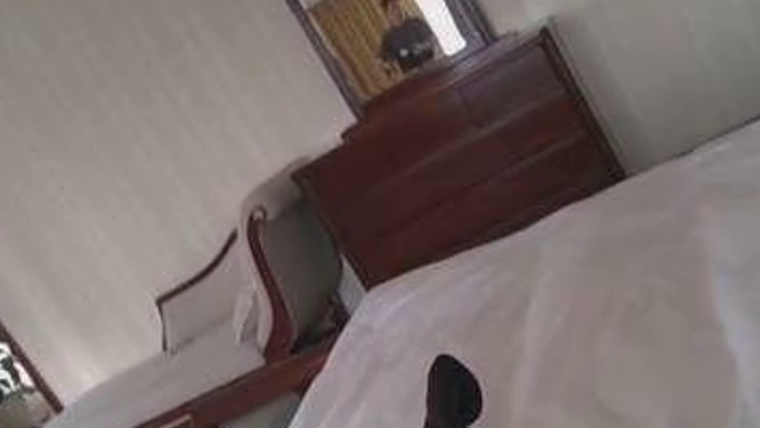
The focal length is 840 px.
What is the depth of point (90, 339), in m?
4.434
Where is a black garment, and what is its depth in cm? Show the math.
Position in the image: (407, 46)
Edges: (381, 59), (431, 34)
Size in pixels = sqrt((431 - 381)^2 + (59 - 34)^2) = 56 px
Actual size: about 23.9 cm
Depth = focal length * actual size / size in pixels = 840 * 23.9 / 56 = 358.5 cm
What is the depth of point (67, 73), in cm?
394.7
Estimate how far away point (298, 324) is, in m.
3.377
